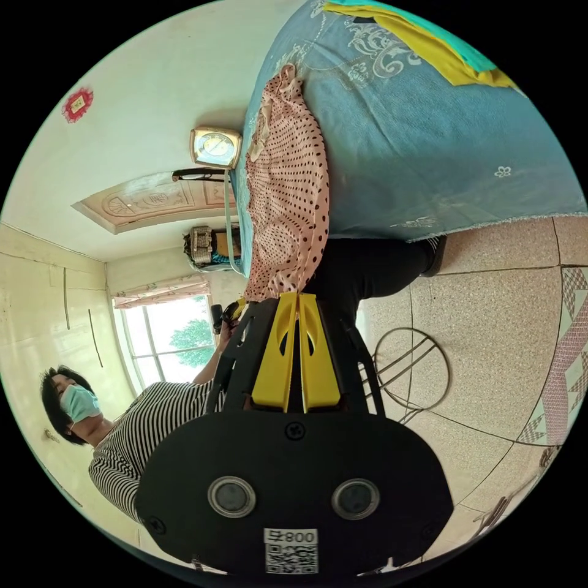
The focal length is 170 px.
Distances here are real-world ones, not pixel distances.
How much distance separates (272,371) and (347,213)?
208 millimetres

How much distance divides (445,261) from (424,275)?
0.086 m

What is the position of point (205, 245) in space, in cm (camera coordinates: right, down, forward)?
(-110.0, -63.9, 184.1)

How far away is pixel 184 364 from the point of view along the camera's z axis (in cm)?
262.2

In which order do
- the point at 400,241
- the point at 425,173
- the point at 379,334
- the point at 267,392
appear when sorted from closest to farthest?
1. the point at 267,392
2. the point at 425,173
3. the point at 400,241
4. the point at 379,334

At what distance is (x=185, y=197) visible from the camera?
1.276 metres

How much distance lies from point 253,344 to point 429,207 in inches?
9.29

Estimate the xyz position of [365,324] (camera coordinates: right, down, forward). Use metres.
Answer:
(0.331, 0.127, 0.768)

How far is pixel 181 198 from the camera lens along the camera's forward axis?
1274mm

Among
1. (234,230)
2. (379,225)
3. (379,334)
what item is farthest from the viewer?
(234,230)

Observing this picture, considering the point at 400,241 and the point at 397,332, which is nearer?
the point at 400,241

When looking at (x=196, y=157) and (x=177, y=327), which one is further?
(x=177, y=327)

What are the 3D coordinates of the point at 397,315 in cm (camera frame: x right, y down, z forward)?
(39.7, 6.9, 60.3)

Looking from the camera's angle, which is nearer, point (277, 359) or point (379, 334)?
point (277, 359)

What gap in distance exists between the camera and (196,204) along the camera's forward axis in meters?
1.454

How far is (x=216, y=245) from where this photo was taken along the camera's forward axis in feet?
6.537

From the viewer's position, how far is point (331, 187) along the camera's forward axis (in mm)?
176

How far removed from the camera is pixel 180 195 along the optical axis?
1.220 m

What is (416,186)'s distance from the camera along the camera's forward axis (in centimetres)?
11.4

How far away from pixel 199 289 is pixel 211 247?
889mm

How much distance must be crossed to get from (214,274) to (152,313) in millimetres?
1388

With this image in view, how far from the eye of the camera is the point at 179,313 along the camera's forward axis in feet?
8.251

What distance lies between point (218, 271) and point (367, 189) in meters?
2.754
